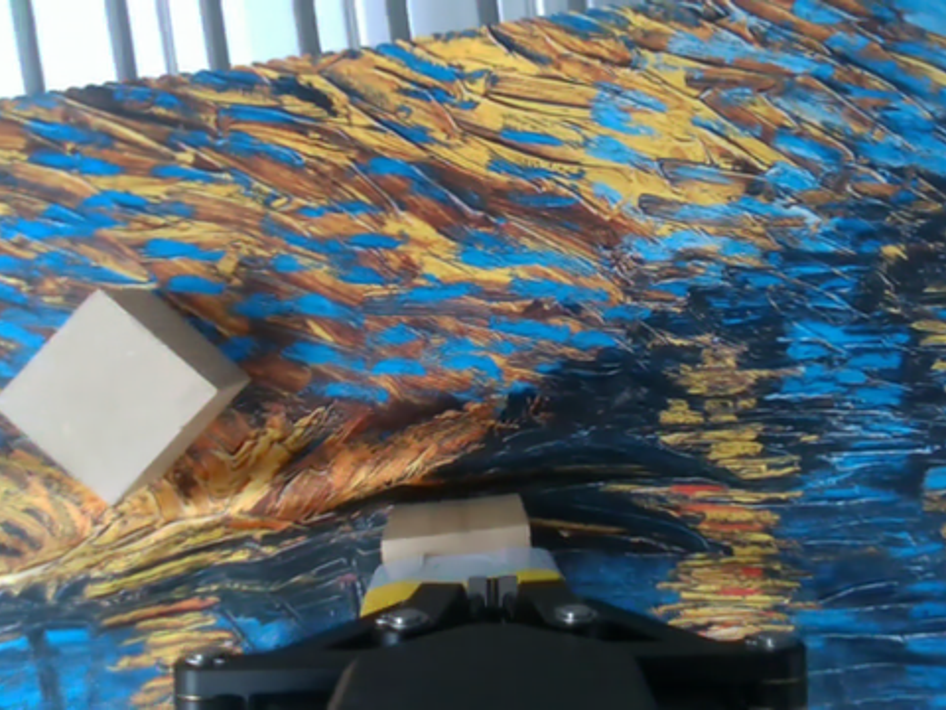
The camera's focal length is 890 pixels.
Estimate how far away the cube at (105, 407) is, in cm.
34.4
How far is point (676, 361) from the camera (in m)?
0.406
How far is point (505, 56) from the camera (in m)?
0.395
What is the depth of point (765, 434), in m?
0.407
